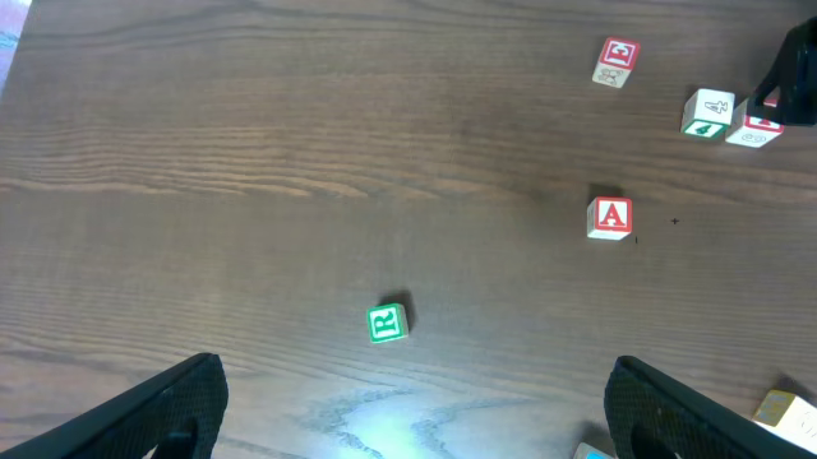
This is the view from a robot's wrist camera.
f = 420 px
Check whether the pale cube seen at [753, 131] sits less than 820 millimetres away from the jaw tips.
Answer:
Yes.
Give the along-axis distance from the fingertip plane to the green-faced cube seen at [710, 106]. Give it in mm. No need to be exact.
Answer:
301 millimetres.
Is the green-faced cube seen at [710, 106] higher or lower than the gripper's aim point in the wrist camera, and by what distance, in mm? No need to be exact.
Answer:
11 millimetres up.
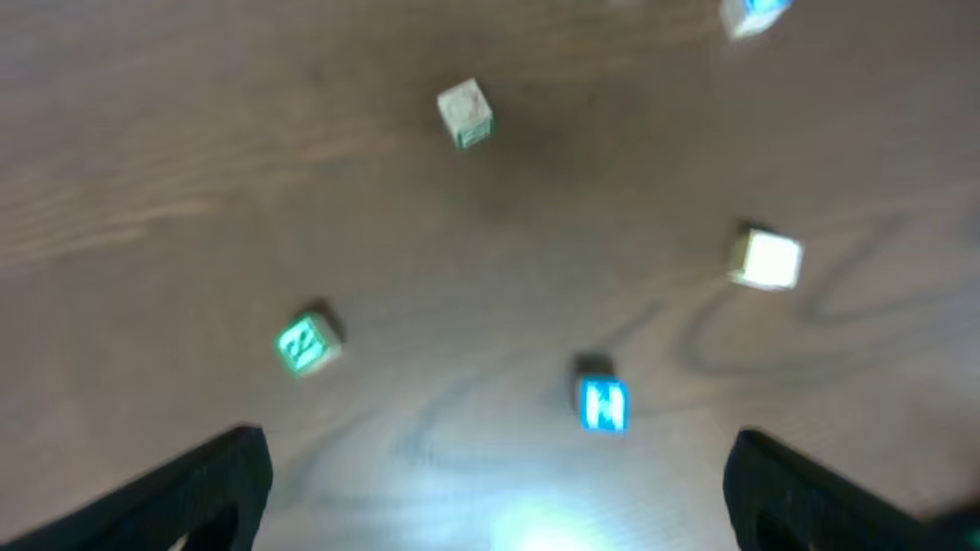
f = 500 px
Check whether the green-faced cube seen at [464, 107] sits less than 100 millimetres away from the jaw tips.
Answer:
No.
